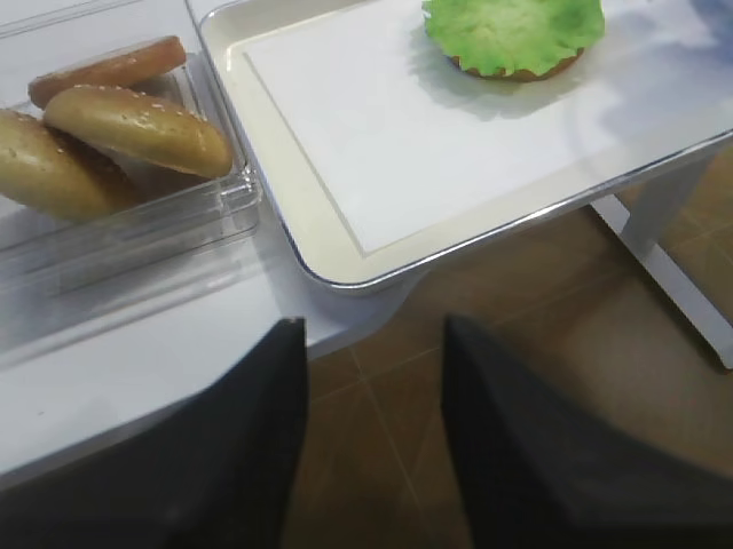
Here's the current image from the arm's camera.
**Question:** Is it pixel (x=515, y=128) or pixel (x=255, y=198) that's closer to the camera?
**Answer:** pixel (x=255, y=198)

**Question:** distance camera pixel (x=115, y=173)
In centimetres, please.
**Answer:** 27.8 centimetres

**Question:** So how far away from us is pixel (x=52, y=185) in this picture? In centimetres, please.
**Answer:** 24.8 centimetres

**Question:** How far back from the lens is pixel (x=36, y=263)? In centimetres, please.
**Answer:** 28.6 centimetres

